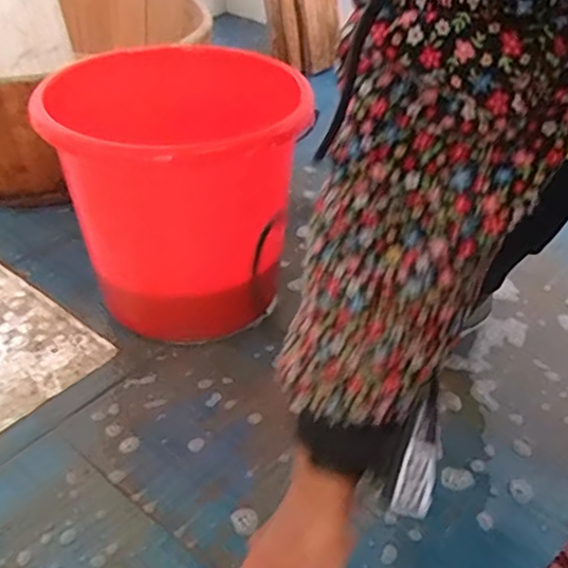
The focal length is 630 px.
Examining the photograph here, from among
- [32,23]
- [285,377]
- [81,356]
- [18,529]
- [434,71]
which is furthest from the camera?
[32,23]

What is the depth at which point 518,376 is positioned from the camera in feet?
2.387

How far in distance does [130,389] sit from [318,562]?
37.7cm

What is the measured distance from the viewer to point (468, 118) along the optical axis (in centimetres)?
26.5

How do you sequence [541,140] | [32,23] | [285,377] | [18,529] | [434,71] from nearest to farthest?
[434,71] < [541,140] < [285,377] < [18,529] < [32,23]

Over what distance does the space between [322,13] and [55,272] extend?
83.5 centimetres

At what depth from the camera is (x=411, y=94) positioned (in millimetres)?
280

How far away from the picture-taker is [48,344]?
0.749 meters

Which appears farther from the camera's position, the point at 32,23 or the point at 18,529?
the point at 32,23

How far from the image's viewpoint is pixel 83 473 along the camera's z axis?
2.021ft

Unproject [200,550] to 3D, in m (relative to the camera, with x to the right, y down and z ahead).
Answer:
(-0.074, 0.237, 0.558)

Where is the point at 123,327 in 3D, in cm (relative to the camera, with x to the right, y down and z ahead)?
(-20.5, 5.5, 80.6)

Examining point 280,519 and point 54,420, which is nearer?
point 280,519

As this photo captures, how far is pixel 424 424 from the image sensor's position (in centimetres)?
38.1

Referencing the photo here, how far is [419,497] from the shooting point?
1.218 ft

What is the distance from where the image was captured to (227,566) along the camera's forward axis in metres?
0.545

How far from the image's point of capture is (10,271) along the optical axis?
0.863 metres

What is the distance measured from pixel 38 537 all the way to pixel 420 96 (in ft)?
1.663

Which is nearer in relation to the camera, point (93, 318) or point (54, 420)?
point (54, 420)

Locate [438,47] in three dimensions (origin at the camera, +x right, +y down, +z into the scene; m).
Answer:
(0.060, -0.092, 0.246)

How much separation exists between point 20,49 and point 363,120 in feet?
2.876

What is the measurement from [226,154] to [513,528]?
1.430ft

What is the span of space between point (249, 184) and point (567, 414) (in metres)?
0.428
